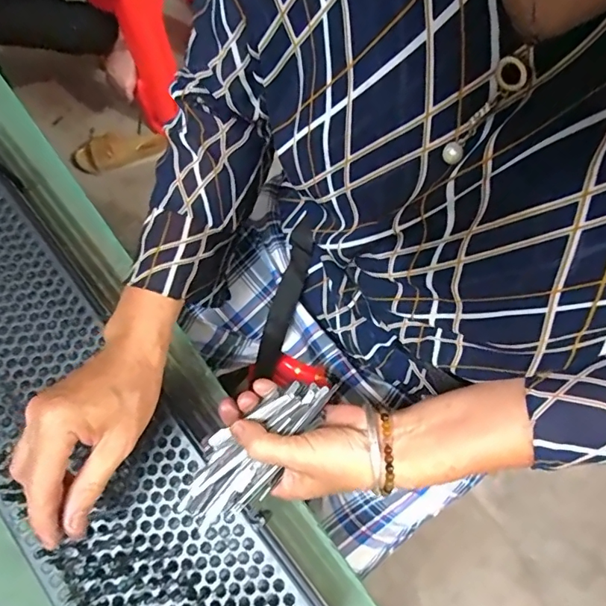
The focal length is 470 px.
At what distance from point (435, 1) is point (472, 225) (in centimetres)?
10.5

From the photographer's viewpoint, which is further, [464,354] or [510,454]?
[464,354]

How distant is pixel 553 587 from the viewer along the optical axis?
0.934 m

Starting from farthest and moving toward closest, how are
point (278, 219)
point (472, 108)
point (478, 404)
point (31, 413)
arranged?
1. point (278, 219)
2. point (478, 404)
3. point (31, 413)
4. point (472, 108)

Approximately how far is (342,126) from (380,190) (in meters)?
0.043

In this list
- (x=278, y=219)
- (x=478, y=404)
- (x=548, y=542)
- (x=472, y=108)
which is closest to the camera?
(x=472, y=108)

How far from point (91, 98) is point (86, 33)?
0.889ft

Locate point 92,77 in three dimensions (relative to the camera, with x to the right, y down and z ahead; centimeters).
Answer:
(-58.9, -63.3, 132.5)

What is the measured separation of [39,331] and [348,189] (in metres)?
0.295

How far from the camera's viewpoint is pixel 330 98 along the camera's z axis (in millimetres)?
274

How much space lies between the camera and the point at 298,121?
30.4cm

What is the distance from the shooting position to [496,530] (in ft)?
3.312

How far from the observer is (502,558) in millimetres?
966

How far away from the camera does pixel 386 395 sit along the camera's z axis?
18.00 inches

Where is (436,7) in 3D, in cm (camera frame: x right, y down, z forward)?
(5.8, -12.7, 20.3)

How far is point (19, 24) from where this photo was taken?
2.973 feet

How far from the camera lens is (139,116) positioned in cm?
128.3

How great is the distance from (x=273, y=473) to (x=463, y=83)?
27.1cm

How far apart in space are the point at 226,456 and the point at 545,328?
0.754ft

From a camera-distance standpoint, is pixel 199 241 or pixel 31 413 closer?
pixel 31 413

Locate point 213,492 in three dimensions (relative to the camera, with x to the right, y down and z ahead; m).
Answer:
(-0.066, 0.139, 0.347)

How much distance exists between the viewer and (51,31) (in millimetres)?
1004
